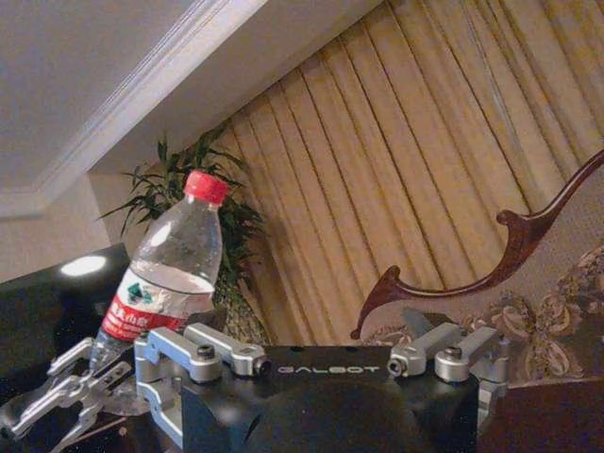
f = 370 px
Depth estimate for the surface at <528, 293>, please. Reply in plain English.
Answer: The z-distance from the camera to the surface at <528, 293> is 4.8 ft.
Tell me if the surface at <181, 305> is beyond 0.4 ft from the camera.
Answer: Yes
Is it the surface at <321, 230> or the surface at <516, 57> that's closer to the camera? Reply in plain English.
Answer: Of the surface at <321, 230> and the surface at <516, 57>, the one in front from the camera's view is the surface at <516, 57>.
Of the surface at <465, 14> and the surface at <155, 119>, which is a longer way from the camera? Reply in plain English.
Answer: Between the surface at <155, 119> and the surface at <465, 14>, the one that lies farther from the camera is the surface at <155, 119>.
What's the camera depth reading for the surface at <381, 216>? Reply in plain English.
Answer: From the lens, the surface at <381, 216> is about 7.8 ft away.
If I drew a straight line from the surface at <516, 57> to the surface at <155, 119>, how long would it be? Reply in plain English.
Answer: The real-world distance between the surface at <516, 57> and the surface at <155, 119> is approximately 6.9 ft.
Between the surface at <465, 14> and the surface at <381, 216>, how far is it? Reply in plain English.
Answer: From the surface at <381, 216> to the surface at <465, 14> it is 4.0 ft.
